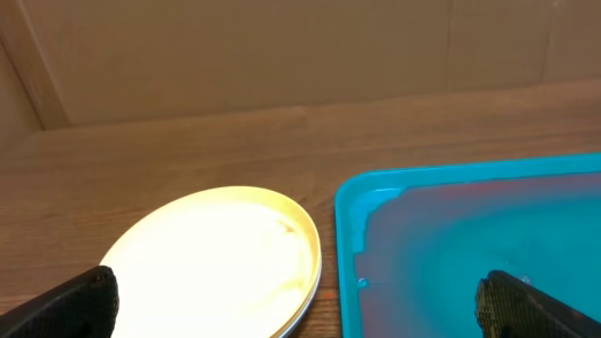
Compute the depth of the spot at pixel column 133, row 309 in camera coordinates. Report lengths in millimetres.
292
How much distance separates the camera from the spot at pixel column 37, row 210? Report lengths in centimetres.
44.6
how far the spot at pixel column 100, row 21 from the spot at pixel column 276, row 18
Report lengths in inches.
11.1
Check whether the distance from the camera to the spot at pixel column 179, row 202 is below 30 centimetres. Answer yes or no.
No.
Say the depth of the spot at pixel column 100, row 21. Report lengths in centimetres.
57.9
